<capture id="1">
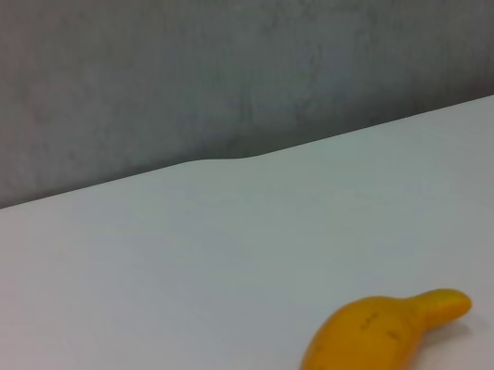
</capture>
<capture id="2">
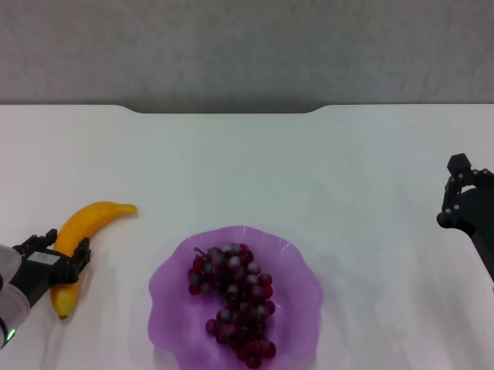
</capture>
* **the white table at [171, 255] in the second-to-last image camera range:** 35.2 centimeters
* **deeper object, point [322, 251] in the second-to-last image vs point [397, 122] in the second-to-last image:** point [397, 122] in the second-to-last image
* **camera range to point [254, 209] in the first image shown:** 38.6 centimeters
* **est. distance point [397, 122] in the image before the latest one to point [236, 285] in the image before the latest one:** 22.7 centimeters
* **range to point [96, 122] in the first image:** 42.9 centimeters
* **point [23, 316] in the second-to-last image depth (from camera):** 31.8 centimeters
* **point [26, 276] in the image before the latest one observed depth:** 34.8 centimeters
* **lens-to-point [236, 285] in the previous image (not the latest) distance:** 32.3 centimeters
